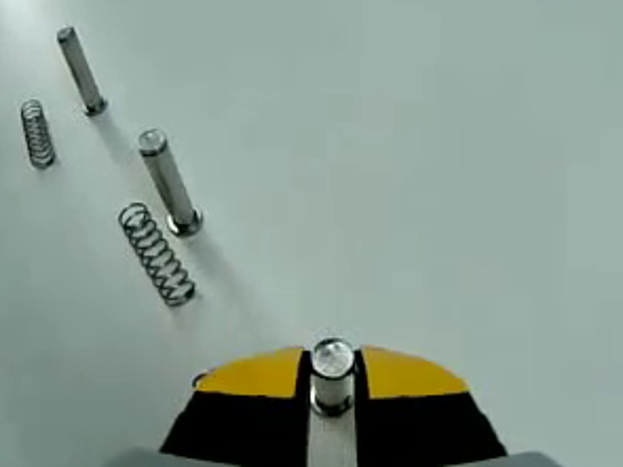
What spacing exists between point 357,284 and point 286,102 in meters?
0.12

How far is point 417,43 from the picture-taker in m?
0.28

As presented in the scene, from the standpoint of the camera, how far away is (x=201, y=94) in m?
0.25

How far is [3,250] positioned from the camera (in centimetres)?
19.6

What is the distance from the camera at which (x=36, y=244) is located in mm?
198

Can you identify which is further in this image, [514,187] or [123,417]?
[514,187]

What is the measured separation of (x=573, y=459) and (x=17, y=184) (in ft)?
1.00

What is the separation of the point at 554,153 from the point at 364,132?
111 millimetres

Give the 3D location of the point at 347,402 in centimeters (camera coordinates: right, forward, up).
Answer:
(1.3, 15.9, -6.4)

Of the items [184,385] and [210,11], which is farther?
[210,11]

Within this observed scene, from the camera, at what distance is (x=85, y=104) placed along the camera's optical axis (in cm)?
24.0

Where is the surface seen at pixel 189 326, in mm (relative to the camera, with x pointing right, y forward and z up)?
(-51, 180, -40)

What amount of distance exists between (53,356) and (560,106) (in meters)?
0.31

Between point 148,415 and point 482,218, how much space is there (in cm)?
17.2

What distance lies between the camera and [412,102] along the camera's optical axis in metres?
0.24

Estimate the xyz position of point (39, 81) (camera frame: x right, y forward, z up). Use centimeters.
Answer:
(-19.9, 26.5, 9.8)

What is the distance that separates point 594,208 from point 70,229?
27.1 centimetres

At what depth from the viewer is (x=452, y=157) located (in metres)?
0.22

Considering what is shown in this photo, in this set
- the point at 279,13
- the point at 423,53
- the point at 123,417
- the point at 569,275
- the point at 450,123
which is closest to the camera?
the point at 123,417

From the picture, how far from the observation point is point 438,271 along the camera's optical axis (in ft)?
0.62

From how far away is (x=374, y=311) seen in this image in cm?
18.3

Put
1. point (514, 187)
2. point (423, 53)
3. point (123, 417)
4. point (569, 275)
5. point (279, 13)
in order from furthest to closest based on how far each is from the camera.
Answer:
point (279, 13) → point (423, 53) → point (514, 187) → point (569, 275) → point (123, 417)

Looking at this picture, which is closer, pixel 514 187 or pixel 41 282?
pixel 41 282
